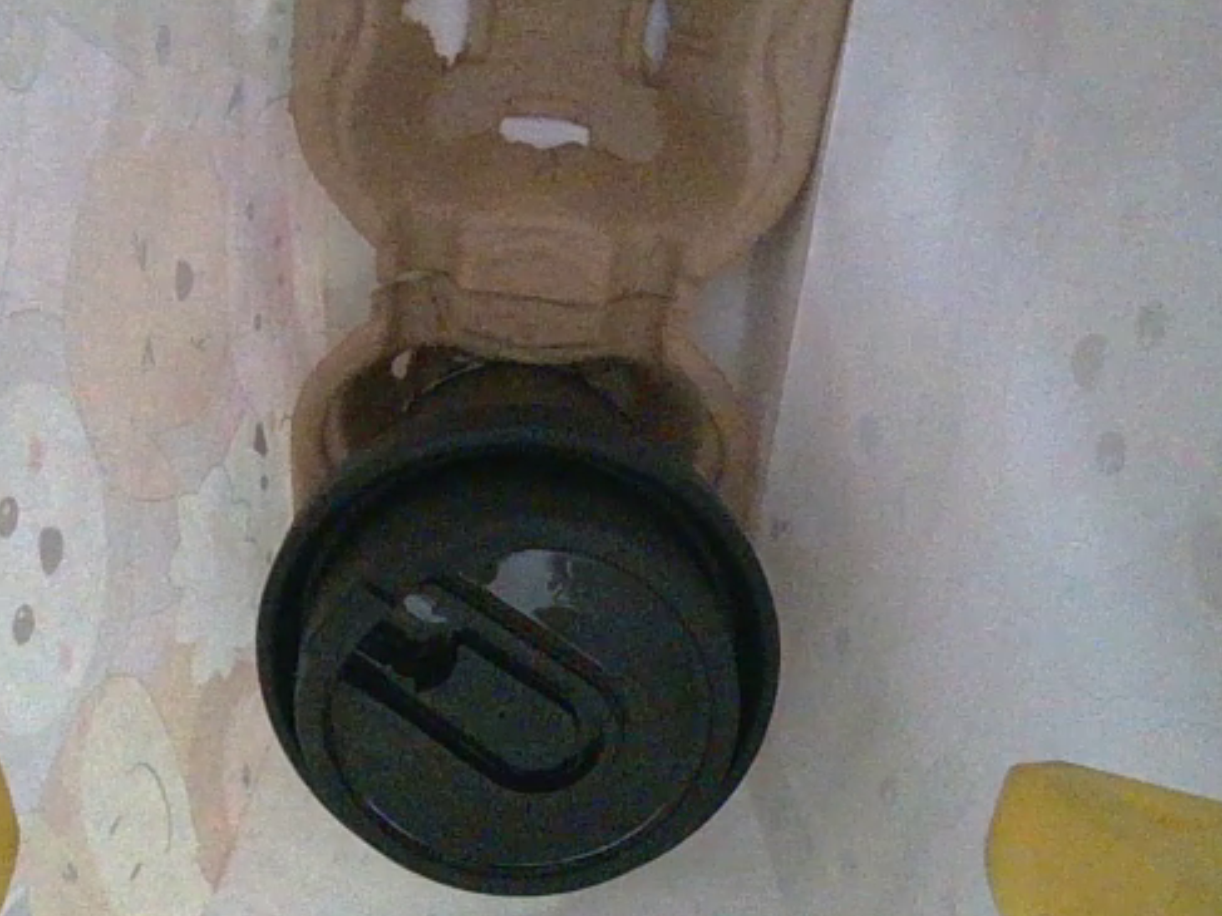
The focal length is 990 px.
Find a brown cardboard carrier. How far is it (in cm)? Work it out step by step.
Location: (523, 252)
Endpoints: (318, 175), (802, 183)
Apparent span = √((802 - 318)² + (183 - 175)²) = 484 px
Real span ≈ 10.1 cm
Depth = focal length × real span / apparent span = 990 × 10.1 / 484 = 20.7 cm
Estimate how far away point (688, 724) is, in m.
0.160
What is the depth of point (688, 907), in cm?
19.8
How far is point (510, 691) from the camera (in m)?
0.160
